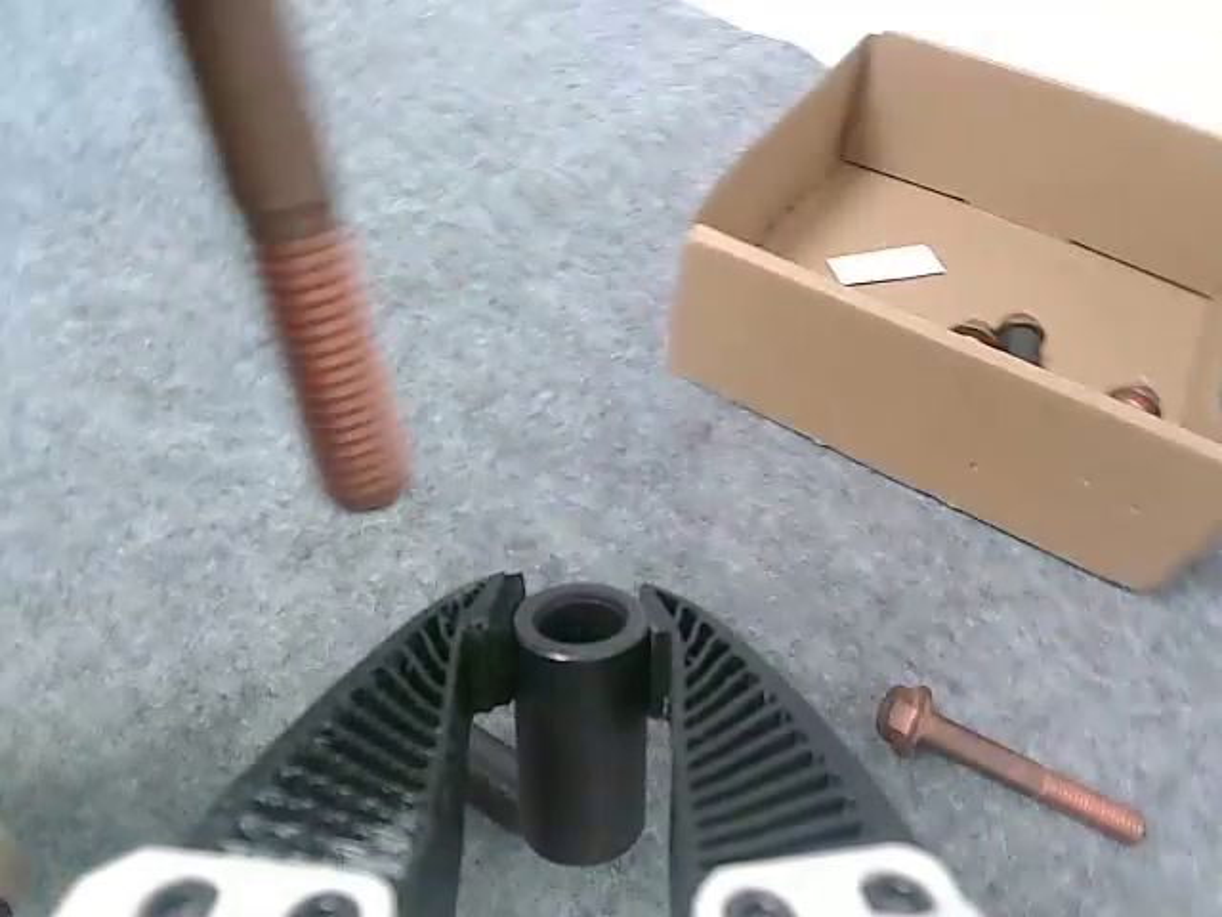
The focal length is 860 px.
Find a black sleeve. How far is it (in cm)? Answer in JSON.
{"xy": [577, 717], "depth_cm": 12.0}
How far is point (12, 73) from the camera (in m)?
0.437
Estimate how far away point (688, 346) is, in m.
0.325
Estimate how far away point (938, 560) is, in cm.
29.6
